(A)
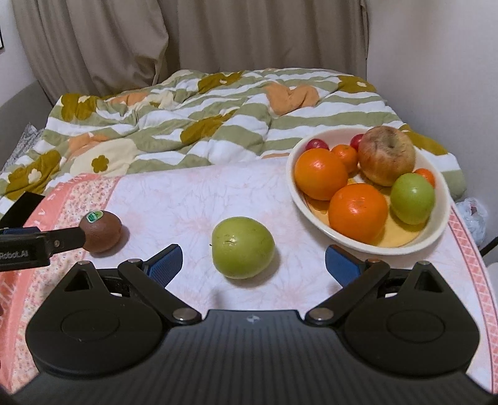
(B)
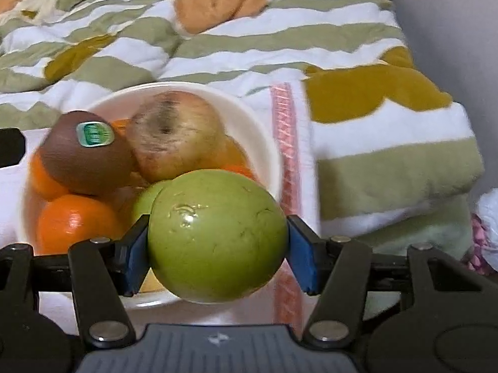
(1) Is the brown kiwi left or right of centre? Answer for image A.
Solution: left
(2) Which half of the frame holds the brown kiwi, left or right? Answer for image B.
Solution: left
